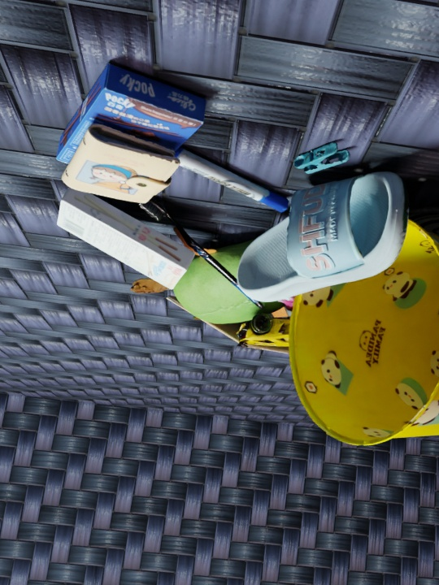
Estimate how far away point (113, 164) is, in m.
0.66
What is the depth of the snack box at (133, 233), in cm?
85.6
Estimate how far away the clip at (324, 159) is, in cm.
68.5
